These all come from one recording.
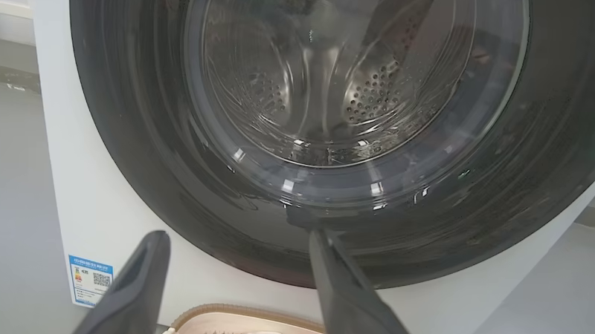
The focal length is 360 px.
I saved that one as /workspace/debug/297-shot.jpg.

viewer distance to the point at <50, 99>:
37.0 cm
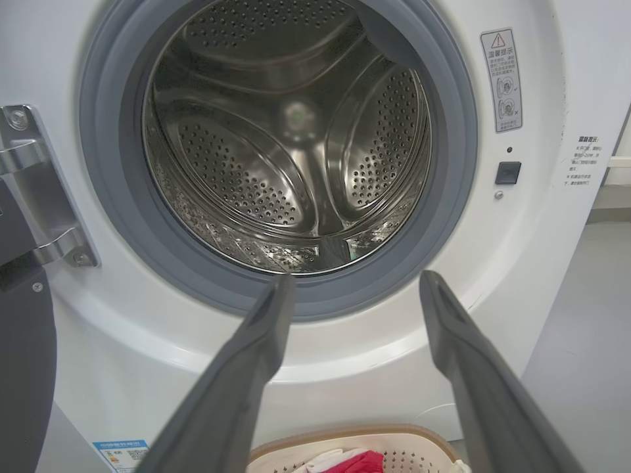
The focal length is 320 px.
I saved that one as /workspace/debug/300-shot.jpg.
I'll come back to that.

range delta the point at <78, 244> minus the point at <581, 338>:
-36.8 cm
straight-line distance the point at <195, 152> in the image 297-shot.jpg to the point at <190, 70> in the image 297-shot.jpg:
8.3 cm
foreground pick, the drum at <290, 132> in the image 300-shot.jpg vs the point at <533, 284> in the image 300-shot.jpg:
the point at <533, 284> in the image 300-shot.jpg
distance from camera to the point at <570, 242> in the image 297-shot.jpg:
125.7 cm
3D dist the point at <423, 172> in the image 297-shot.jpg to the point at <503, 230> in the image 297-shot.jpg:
9.4 cm
